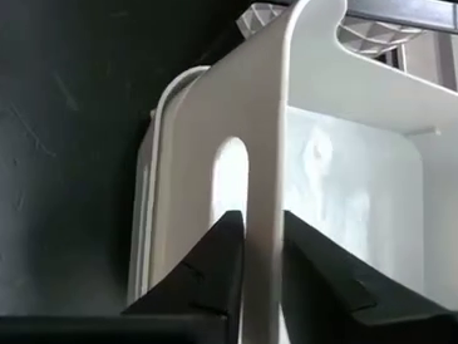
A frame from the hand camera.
Only counting the approach direction, the white basket seen at <399, 161> is forward of the fingertip plane by 0.143 metres.
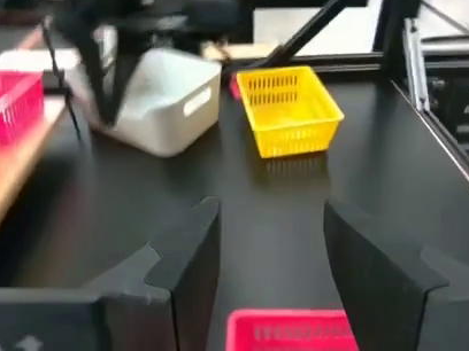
Only counting the approach direction, the pink basket seen at <289, 329> is forward of the fingertip plane by 0.105 metres.
